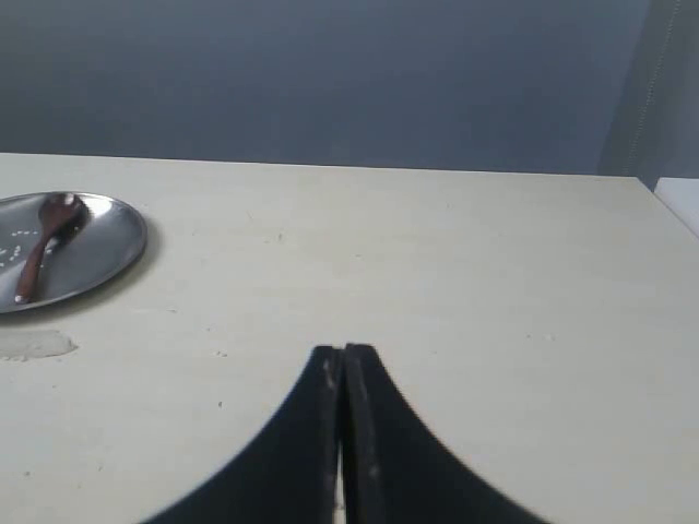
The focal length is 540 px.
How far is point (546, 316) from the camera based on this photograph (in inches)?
18.12

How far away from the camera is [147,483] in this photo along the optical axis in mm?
319

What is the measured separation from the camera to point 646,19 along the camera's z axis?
2.833 ft

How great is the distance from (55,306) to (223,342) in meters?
0.150

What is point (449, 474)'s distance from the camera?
2.78 inches

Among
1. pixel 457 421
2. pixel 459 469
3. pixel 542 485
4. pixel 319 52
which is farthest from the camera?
pixel 319 52

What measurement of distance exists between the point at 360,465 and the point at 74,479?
31.4 centimetres

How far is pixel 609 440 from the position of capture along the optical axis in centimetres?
35.6

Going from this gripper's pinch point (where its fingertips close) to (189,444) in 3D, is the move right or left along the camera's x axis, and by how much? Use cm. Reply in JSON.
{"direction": "left", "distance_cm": 9.9}

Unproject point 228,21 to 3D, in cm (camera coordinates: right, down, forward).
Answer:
(-18.0, -33.0, 82.1)

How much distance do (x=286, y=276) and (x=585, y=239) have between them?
0.315 m

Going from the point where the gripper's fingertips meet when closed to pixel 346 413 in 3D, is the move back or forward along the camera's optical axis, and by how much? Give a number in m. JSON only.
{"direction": "back", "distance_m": 0.026}

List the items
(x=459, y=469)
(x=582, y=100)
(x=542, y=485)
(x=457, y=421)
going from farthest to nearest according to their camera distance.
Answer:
(x=582, y=100) > (x=457, y=421) > (x=542, y=485) > (x=459, y=469)

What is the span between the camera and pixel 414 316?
45.3 centimetres

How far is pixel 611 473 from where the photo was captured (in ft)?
1.100

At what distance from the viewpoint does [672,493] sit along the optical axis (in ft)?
1.065

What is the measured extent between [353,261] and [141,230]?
0.687 feet

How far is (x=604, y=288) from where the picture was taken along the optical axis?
496mm

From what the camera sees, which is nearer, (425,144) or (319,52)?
(319,52)

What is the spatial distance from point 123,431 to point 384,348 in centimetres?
19.0

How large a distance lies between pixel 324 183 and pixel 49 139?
541 millimetres

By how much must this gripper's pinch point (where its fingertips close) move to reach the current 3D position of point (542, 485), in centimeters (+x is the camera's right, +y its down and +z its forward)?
(11.7, 11.6, 20.7)

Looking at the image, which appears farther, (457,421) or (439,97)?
(439,97)

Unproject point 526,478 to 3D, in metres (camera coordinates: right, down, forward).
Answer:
(0.109, 0.146, 0.330)

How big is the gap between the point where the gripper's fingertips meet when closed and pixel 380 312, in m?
0.337

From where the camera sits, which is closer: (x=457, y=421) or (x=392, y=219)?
(x=457, y=421)

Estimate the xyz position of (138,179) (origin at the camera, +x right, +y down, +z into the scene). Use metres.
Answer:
(-0.251, -0.071, 0.647)
